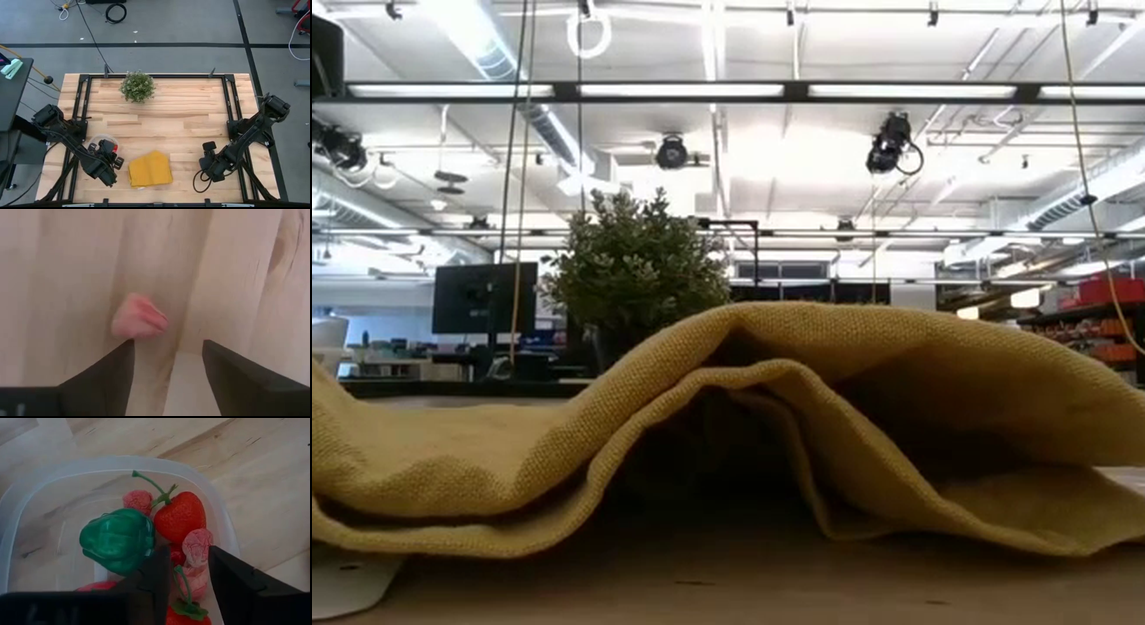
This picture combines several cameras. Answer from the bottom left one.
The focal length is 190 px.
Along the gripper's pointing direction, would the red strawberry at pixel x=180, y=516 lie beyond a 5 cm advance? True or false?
false
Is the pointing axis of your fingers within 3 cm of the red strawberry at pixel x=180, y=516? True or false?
true
